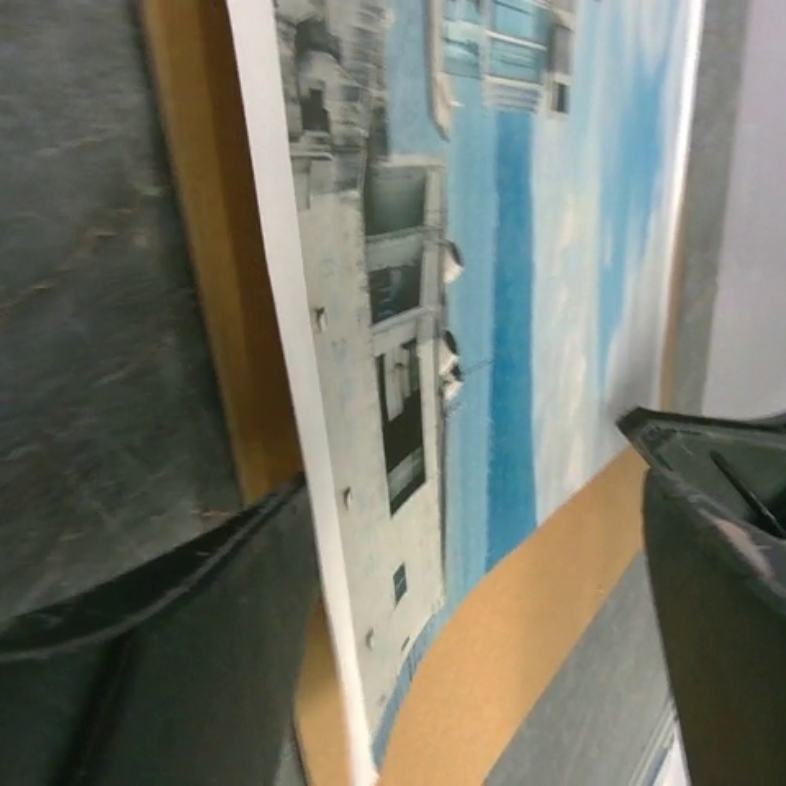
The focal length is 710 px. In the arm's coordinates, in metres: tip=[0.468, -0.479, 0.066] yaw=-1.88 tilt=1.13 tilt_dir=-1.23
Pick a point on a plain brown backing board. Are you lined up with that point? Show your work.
Plain brown backing board: at (505, 642)
Where the gripper would land if lowered vertically: (341, 449)
Offset right in the image ≈ 0.100 m
Offset up in the image ≈ -0.122 m
Image right, in the arm's axes = (cos(yaw), sin(yaw)) = (cos(-1.88), sin(-1.88)) = (-0.304, -0.953)
Image up, in the arm's axes = (-sin(yaw), cos(yaw)) = (0.953, -0.304)
Move = offset right × image right + offset up × image up = 0.100 × (-0.304, -0.953) + (-0.122) × (0.953, -0.304) = (-0.147, -0.058) m
New position = tip + move = (0.468, -0.479) + (-0.147, -0.058) = (0.321, -0.537) m
Distance to move = √((-0.147)² + (-0.058)²) = 0.158 m
Lined up (within 0.02 m)? 0.158 ≥ 0.02, so no
